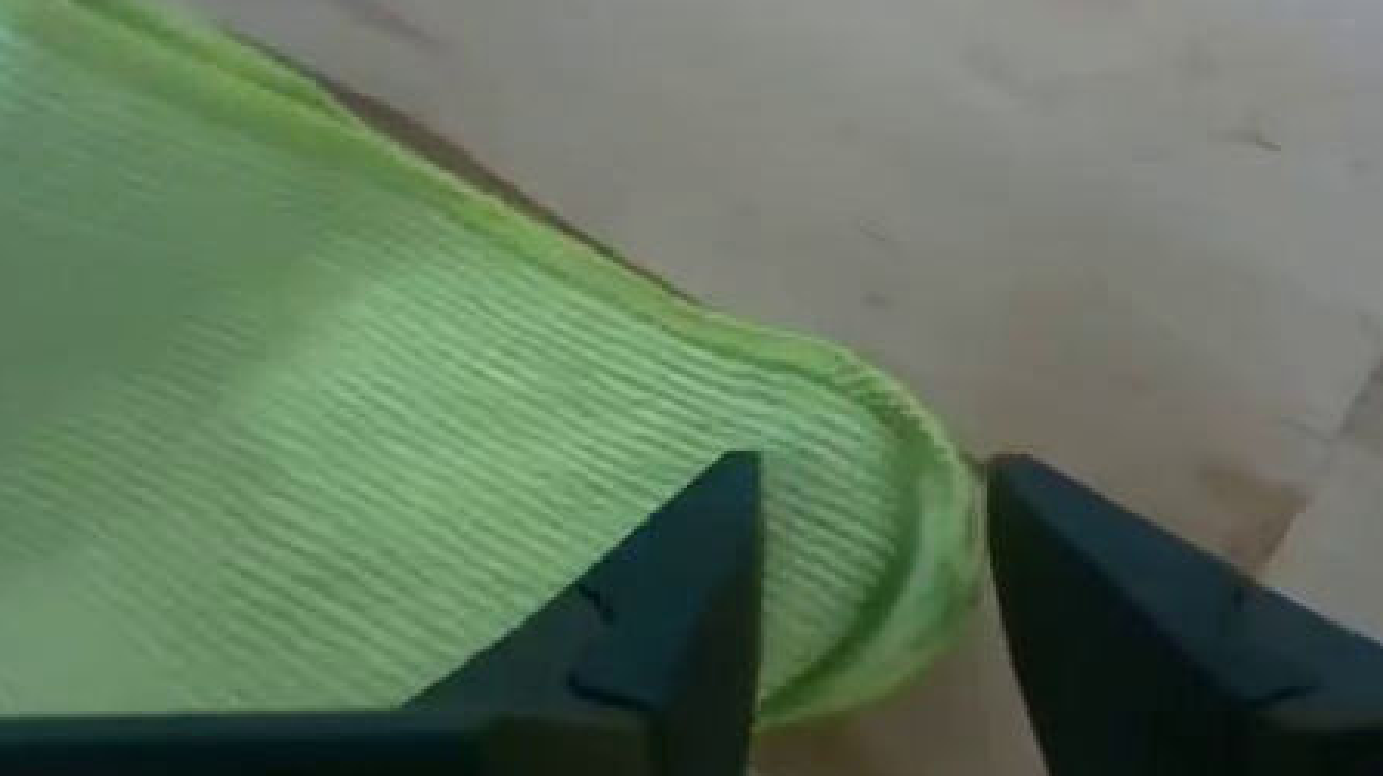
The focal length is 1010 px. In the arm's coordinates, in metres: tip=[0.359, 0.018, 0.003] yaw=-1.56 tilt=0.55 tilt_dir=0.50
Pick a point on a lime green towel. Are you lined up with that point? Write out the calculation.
Lime green towel: at (264, 409)
Spot straight below the gripper: (912, 497)
Gap right in the image ≈ -0.085 m
Gap up in the image ≈ 0.011 m
Image right, in the arm's axes = (cos(yaw), sin(yaw)) = (cos(-1.56), sin(-1.56)) = (0.011, -1.000)
Image up, in the arm's axes = (-sin(yaw), cos(yaw)) = (1.000, 0.011)
Move = gap right × image right + gap up × image up = -0.085 × (0.011, -1.000) + 0.011 × (1.000, 0.011) = (0.010, 0.085) m
Goal = tip + move = (0.359, 0.018) + (0.010, 0.085) = (0.369, 0.103) m
Length of the move = √(0.010² + 0.085²) = 0.086 m
Lined up (within 0.02 m)? 0.086 ≥ 0.02, so no
